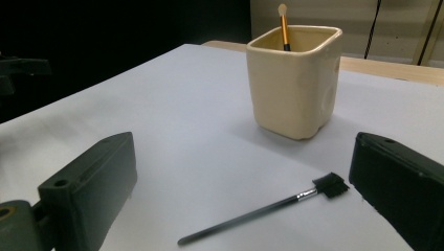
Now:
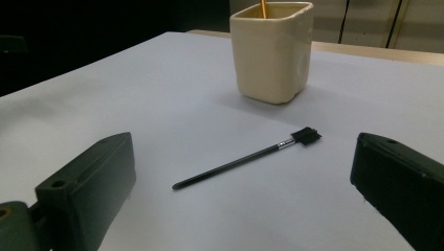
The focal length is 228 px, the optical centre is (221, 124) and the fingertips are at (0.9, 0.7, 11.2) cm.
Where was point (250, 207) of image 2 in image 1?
out of view
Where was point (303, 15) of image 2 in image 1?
[330, 45]
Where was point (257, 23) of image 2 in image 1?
[276, 56]
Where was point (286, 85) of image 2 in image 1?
[308, 121]
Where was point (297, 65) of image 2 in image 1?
[322, 99]
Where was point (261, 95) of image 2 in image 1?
[280, 129]
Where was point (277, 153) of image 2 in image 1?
[295, 206]
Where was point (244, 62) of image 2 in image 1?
[262, 94]
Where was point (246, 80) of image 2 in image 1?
[264, 112]
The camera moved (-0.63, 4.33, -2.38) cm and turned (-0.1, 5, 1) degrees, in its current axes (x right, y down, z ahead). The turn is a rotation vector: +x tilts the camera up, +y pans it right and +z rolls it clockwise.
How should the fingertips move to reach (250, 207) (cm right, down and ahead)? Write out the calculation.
In image 1: out of view, so can't triangulate
Depth by eye ≈ 19.2 cm
Right of the camera = (x - centre x) * depth / focal length = (250 - 221) * 19.2 / 228 = 2.4 cm
Down from the camera = (y - centre y) * depth / focal length = (207 - 124) * 19.2 / 228 = 7.0 cm
Offset = (right, down, depth) - fingertips = (2.4, 7.0, 19.2) - (0.9, 0.7, 11.2) = (1.5, 6.3, 8.0) cm
Between the fingers? no
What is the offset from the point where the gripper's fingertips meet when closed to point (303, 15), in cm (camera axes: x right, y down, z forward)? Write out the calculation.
In image 1: (330, 45)
Lens distortion: small
Without the rotation = (330, 45) rotated by (0.1, -5, -1) degrees = (305, 46)
Shift in y = 46 - 15 = 31 px
Pixels from centre = 46 - 124 = -78 px
Depth = (focal length * move down - pixels from centre * move ahead) / shift = (228 * 4.33 - (-78) * (-2.38)) / 31 = (987.24 - 185.64) / 31 = 801.6 / 31 = 25.9 cm
Right of the camera ≈ 9.3 cm
Down from the camera ≈ -12.5 cm
Offset = (right, down, depth) - fingertips = (9.3, -12.5, 25.9) - (0.9, 0.7, 11.2) = (8.4, -13.2, 14.7) cm
Between the fingers? no
